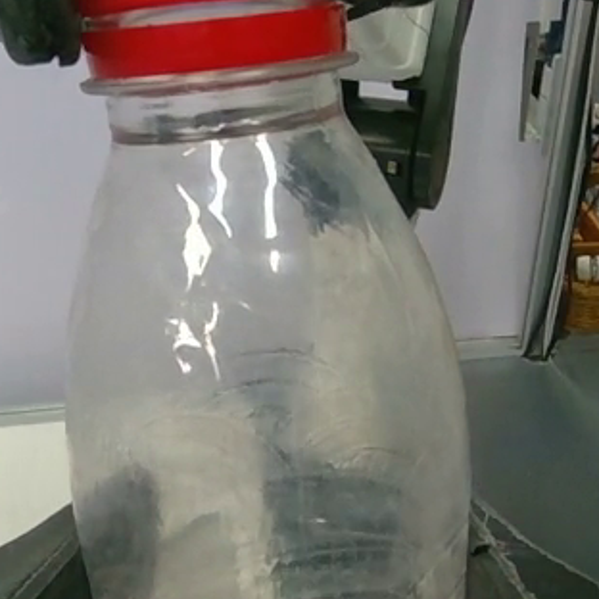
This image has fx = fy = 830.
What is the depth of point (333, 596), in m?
0.099
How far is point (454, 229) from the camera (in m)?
0.910
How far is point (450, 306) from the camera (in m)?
0.969
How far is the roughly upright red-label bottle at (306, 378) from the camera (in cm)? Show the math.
Real size ≈ 4.9 cm
Endpoints: (66, 416), (455, 355)
Apparent size = √((455 - 66)² + (416 - 355)²) = 394 px
Distance = focal length × real size / apparent size = 830 × 4.9 / 394 = 10.3 cm
